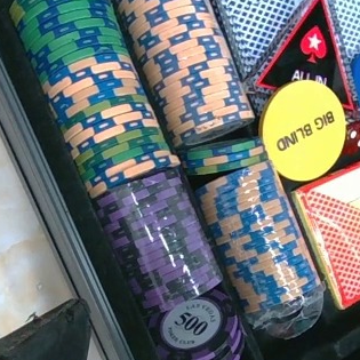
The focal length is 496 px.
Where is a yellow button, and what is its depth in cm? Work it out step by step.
Pixel: (303, 130)
Edge pixels: (288, 83), (321, 176)
Size in the image = sqrt((321 - 288)^2 + (176 - 83)^2) = 99 px
True size ≈ 4.7 cm
Depth = focal length * true size / size in the image = 496 * 4.7 / 99 = 23.5 cm
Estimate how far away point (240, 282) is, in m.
0.22
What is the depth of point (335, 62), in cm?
24.6
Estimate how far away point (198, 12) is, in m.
0.20
